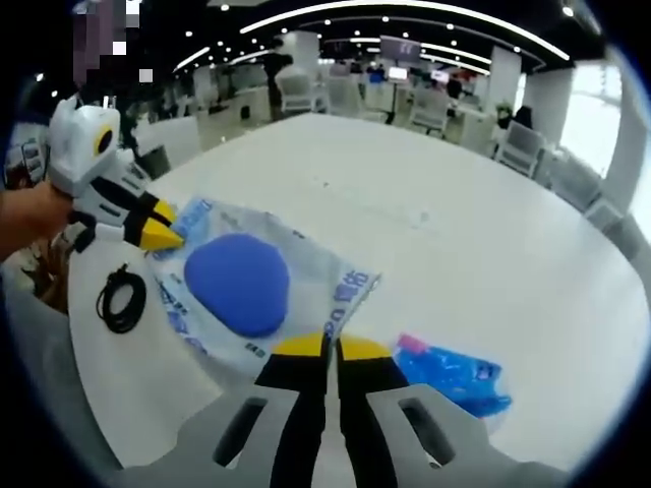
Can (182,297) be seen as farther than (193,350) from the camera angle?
No

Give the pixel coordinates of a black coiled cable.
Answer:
(120, 300)

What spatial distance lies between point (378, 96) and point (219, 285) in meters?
3.546

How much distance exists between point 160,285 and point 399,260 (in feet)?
0.918

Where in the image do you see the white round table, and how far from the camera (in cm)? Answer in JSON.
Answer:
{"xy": [478, 254], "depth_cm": 28.1}

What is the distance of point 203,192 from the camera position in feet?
1.364

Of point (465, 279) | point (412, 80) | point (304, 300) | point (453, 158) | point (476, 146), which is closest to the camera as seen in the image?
point (304, 300)

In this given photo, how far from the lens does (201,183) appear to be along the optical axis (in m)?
0.448

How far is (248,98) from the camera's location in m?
3.554

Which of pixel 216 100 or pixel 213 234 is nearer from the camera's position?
pixel 213 234

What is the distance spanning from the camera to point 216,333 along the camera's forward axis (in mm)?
136

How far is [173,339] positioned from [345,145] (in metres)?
0.608

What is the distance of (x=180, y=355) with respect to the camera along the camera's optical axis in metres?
0.173

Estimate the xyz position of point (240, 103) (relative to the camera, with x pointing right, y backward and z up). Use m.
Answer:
(-1.958, -3.746, 3.009)

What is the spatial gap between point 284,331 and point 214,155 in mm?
665

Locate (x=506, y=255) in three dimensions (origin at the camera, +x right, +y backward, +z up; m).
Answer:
(0.298, -0.276, -0.026)

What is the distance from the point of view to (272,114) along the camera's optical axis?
311.9cm

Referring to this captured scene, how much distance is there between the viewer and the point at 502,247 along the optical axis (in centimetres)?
29.0

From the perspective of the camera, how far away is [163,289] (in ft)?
0.498
